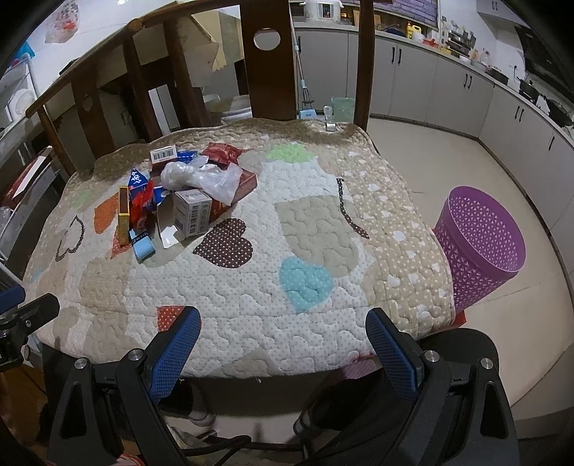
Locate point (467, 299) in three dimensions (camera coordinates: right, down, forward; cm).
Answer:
(34.9, 9.9, 29.9)

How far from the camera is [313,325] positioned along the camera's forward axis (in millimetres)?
202

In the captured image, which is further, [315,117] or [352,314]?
[315,117]

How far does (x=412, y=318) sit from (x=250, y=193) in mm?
262

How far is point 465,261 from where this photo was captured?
26.0cm

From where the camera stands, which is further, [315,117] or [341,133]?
[315,117]

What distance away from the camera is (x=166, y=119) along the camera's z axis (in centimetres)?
140.2

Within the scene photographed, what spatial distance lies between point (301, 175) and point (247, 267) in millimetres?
174

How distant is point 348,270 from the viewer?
223 millimetres

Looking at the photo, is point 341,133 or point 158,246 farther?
point 341,133

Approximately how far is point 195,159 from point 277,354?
0.899ft

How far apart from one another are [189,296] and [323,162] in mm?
284

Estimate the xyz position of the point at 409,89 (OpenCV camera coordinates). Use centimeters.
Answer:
(98.4, -122.7, 116.2)

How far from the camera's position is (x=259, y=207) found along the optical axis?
0.29 m

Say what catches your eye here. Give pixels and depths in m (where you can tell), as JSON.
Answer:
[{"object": "white barcoded carton", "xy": [192, 211], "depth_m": 0.231}, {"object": "clear plastic bag", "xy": [200, 179]}, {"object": "purple basket", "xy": [480, 247]}]

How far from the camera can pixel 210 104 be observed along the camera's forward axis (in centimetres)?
114.8

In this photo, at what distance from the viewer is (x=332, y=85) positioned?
124.5 cm

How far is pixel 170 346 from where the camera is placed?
0.248ft
